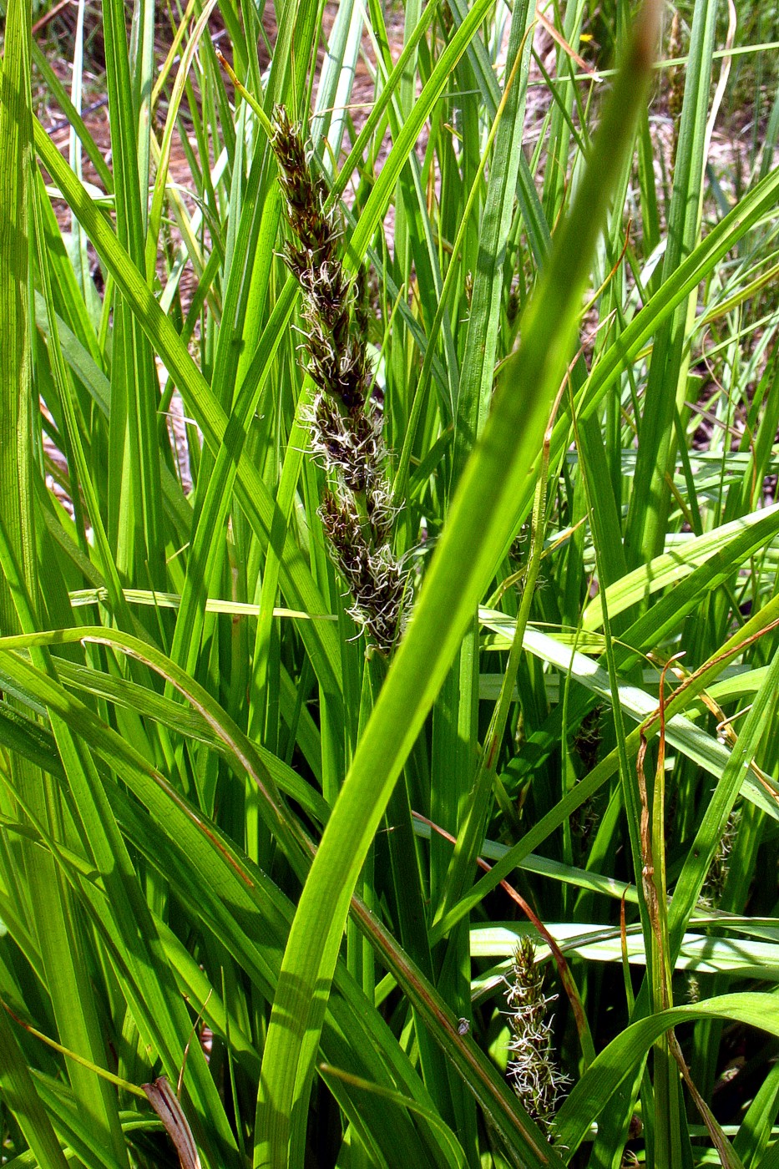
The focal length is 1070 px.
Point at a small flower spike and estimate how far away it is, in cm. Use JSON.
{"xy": [531, 1038], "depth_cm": 23.4}
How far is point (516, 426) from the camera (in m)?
0.108
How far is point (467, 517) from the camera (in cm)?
11.4
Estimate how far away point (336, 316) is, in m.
0.184
